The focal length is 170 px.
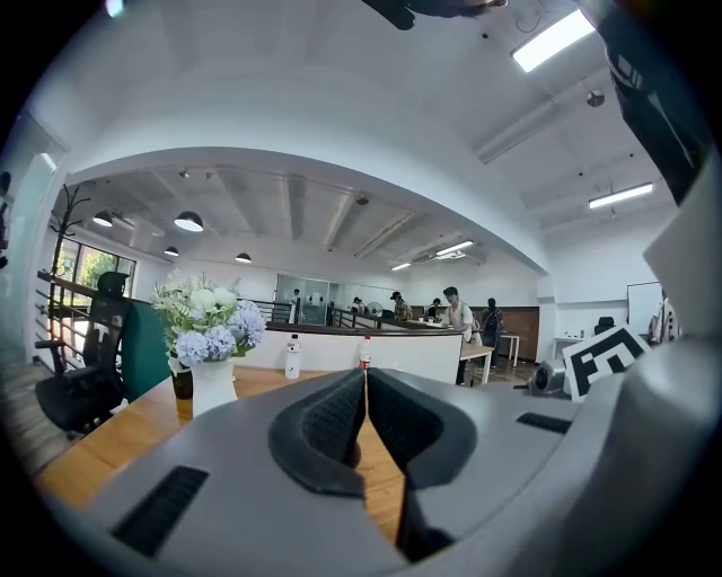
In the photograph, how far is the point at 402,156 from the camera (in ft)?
4.36

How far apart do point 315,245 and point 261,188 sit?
276.4cm

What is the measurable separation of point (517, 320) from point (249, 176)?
6861 millimetres

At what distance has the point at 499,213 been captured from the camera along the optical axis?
6.091 ft

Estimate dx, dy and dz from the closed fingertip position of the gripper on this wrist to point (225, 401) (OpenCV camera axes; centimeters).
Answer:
(-21.8, 12.9, 8.4)

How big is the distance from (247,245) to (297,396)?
6.47 meters

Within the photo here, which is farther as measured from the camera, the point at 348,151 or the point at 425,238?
the point at 425,238

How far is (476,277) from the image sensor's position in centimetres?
443.8

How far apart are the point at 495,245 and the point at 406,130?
1.88m

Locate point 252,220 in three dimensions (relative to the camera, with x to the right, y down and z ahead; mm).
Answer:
(-3276, -1992, 4519)

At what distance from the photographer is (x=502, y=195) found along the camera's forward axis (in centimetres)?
196.8

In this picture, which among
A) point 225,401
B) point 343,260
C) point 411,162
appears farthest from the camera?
point 343,260

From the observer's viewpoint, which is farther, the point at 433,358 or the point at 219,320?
the point at 433,358

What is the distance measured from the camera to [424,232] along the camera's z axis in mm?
4447

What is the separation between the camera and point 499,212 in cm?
185.9

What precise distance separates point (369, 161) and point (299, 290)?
198.68 inches

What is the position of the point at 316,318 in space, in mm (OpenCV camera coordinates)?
(-1496, 1132, 5725)

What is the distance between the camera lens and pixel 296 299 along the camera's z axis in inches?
217.89

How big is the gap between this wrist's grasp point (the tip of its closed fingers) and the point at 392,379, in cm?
2.3

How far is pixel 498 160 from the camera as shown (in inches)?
71.14

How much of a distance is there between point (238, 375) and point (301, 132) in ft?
5.45

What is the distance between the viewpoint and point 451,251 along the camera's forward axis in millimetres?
4212

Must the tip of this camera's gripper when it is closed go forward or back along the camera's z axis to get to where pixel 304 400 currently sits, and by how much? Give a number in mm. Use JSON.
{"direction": "back", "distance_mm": 44}

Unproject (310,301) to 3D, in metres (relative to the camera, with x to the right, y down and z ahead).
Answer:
(-1.679, 0.545, 5.699)

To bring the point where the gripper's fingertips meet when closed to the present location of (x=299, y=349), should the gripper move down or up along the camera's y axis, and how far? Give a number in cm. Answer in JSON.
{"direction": "down", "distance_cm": 25.4}

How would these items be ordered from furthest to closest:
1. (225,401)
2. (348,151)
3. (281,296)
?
(281,296) > (348,151) > (225,401)
